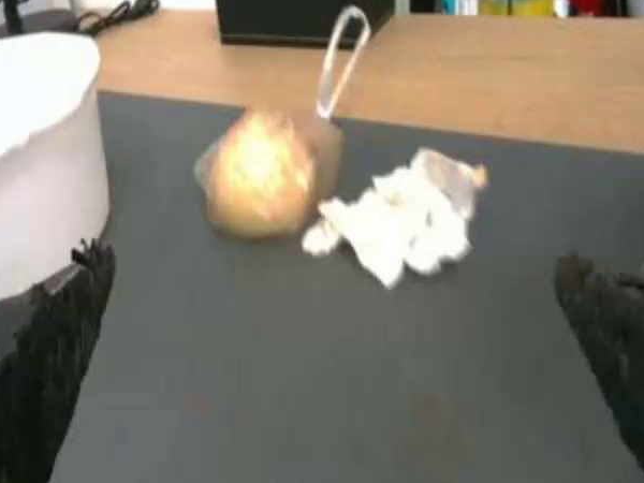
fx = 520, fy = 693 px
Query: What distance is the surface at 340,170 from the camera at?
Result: 0.417m
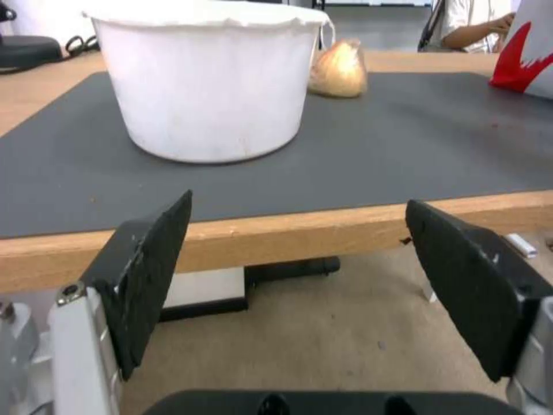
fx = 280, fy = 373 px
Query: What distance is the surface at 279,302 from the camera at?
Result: 1.181m
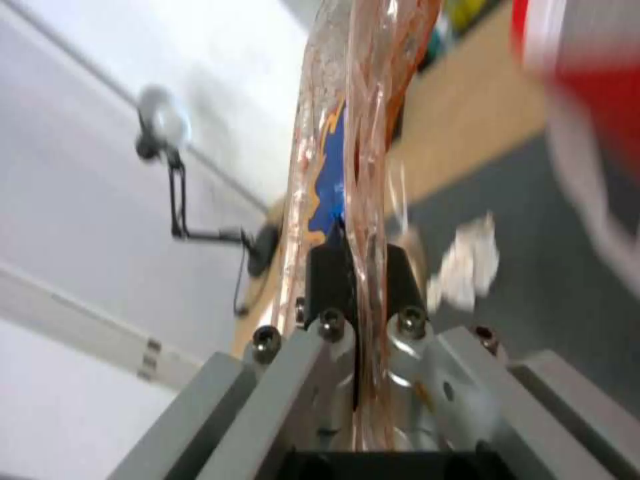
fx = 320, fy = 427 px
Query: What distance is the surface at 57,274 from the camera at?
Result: 0.881m
